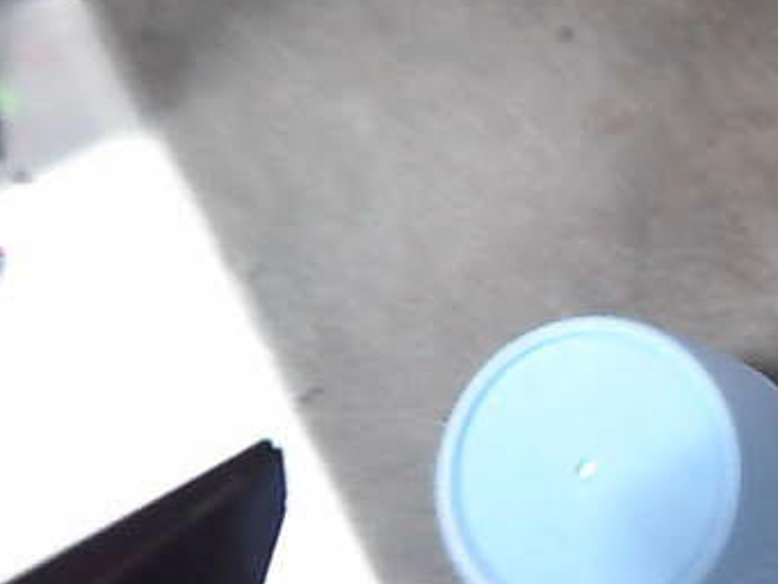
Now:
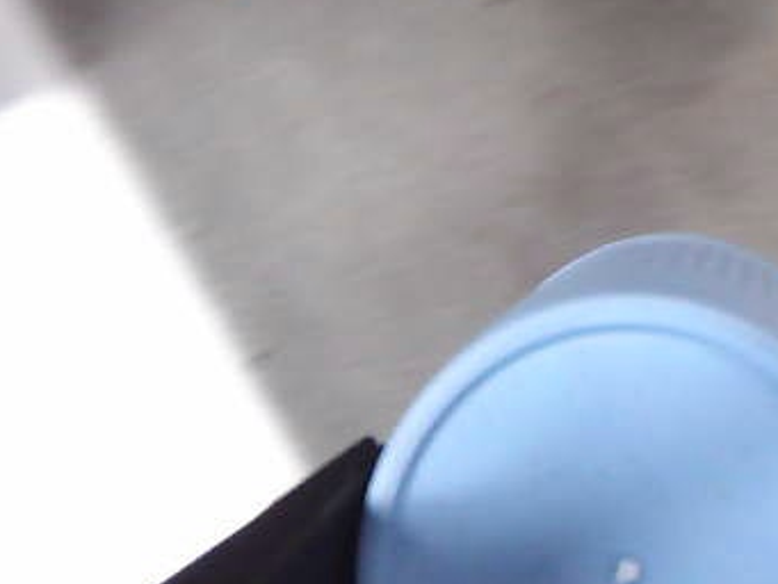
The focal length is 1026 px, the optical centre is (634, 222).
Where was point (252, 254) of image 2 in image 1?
[307, 292]
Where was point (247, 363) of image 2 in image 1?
[298, 401]
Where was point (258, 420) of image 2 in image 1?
[302, 466]
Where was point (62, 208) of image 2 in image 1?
[125, 251]
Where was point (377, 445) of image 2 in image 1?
on the gripper
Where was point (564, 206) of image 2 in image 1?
[630, 235]
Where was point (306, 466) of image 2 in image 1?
[349, 516]
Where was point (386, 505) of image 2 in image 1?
moved
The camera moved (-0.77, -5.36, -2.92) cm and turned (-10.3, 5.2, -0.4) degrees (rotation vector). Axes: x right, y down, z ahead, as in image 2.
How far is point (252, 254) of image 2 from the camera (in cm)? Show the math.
In image 1: (307, 292)
Lens distortion: small
With the camera's turn undone = (307, 292) rotated by (10.3, -5.2, 0.4) degrees = (199, 103)
Parallax in y = 103 - 254 = -151 px
Pixels from centre = 103 - 222 = -119 px
Depth = (focal length · move down - pixels from centre · move ahead) / parallax = (1026 · (-5.36) - (-119) · (-2.92)) / (-151) = (-5499.36 - 347.48) / (-151) = -5846.84 / (-151) = 38.7 cm
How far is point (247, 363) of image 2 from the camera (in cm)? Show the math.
In image 1: (298, 401)
Lens distortion: small
With the camera's turn undone = (298, 401) rotated by (10.3, -5.2, 0.4) degrees = (197, 215)
Parallax in y = 215 - 363 = -148 px
Pixels from centre = 215 - 222 = -7 px
Depth = (focal length · move down - pixels from centre · move ahead) / parallax = (1026 · (-5.36) - (-7) · (-2.92)) / (-148) = (-5499.36 - 20.44) / (-148) = -5519.8 / (-148) = 37.3 cm
